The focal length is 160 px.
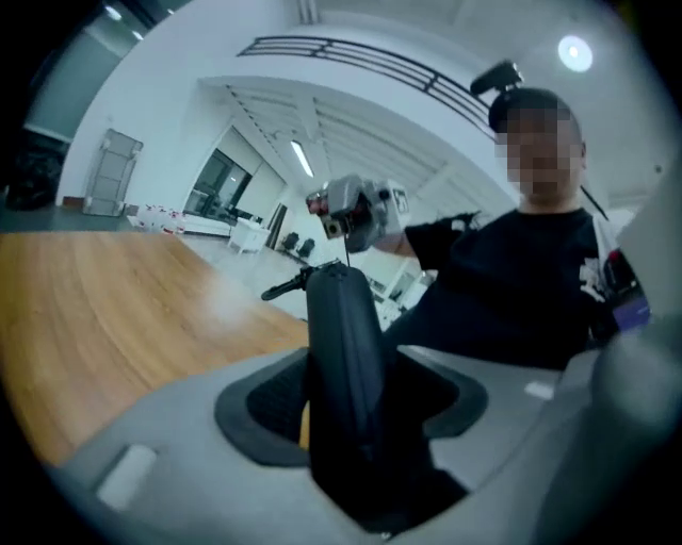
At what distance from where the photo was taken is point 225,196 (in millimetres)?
3448

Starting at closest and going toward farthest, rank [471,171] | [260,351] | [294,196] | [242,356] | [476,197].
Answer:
[242,356] < [260,351] < [471,171] < [476,197] < [294,196]

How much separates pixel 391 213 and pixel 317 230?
5.71 m

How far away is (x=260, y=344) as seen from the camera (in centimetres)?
39.7

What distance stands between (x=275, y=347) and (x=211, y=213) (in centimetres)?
475.5

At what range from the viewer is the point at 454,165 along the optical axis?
128.2 centimetres

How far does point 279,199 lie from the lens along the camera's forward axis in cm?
530.1

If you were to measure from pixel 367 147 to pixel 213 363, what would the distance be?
2.65 meters

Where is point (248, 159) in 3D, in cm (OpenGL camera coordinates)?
(-258.9, 289.7, -329.6)

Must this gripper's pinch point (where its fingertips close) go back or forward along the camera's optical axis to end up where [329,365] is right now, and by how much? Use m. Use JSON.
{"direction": "back", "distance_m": 0.040}

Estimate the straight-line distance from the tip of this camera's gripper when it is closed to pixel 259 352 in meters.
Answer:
0.39

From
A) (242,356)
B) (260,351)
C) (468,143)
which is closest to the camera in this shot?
(242,356)

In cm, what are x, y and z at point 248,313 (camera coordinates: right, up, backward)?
(-33.8, -14.7, -48.5)

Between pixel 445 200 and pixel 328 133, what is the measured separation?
2051 mm

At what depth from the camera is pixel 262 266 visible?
366.5 centimetres

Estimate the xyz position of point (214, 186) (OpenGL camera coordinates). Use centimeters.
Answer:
(-326.1, 204.1, -299.4)

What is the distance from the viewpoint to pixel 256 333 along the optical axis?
1.393 feet

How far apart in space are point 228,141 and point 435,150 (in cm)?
401.6

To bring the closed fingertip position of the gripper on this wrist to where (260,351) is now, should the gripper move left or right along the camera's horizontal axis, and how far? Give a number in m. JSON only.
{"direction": "left", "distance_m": 0.244}

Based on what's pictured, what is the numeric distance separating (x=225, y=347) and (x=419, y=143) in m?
2.13

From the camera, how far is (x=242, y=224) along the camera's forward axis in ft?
10.98

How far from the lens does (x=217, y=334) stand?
331 millimetres

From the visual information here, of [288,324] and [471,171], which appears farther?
[471,171]

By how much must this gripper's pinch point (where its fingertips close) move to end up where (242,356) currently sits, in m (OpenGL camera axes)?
(-0.269, -0.159, -0.217)

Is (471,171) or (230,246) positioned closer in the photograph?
(471,171)

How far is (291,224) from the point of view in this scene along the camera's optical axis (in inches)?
221.95

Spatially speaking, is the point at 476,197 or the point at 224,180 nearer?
the point at 476,197
